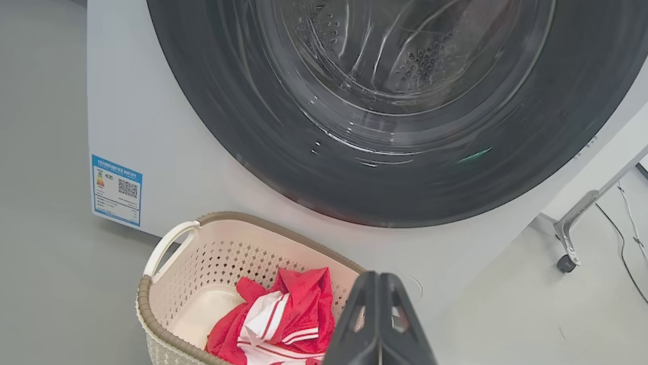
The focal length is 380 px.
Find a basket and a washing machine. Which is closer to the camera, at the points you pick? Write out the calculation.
Basket: at (234, 246), depth: about 51.3 cm
Washing machine: at (363, 96), depth: about 43.7 cm
Comparison: 43.7 < 51.3
Answer: washing machine
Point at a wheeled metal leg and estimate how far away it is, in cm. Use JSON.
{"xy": [567, 262], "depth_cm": 111.3}
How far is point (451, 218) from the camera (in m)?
0.447
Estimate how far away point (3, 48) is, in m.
0.714
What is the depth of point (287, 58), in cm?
40.5
